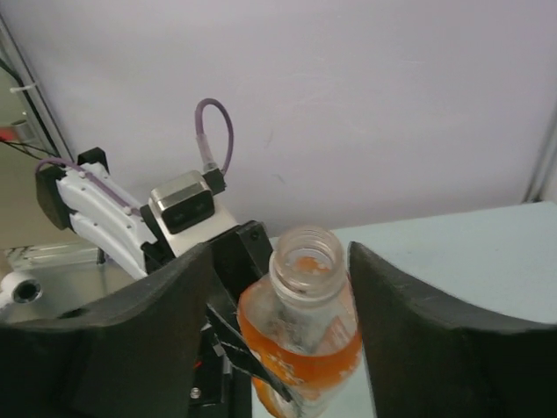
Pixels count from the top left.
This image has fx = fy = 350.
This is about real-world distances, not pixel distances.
The distance of point [467, 78] from point [387, 393] is about 72.6 cm.
From the viewpoint of this photo, point [483, 199] is 82.3 cm away.
The distance between the lens and point [467, 78] is 66.0 cm.
Seen from the camera, point [134, 32] lies at a depth of 58.1 cm.
Of the two, point [387, 393] and point [421, 354], the farther is point [387, 393].
The estimated distance from point [483, 199] to point [421, 354] is 88.7 cm.
The z-distance from the camera to point [335, 82] is 65.1 cm.
Point [89, 44] appears at a camera distance of 58.7 cm.
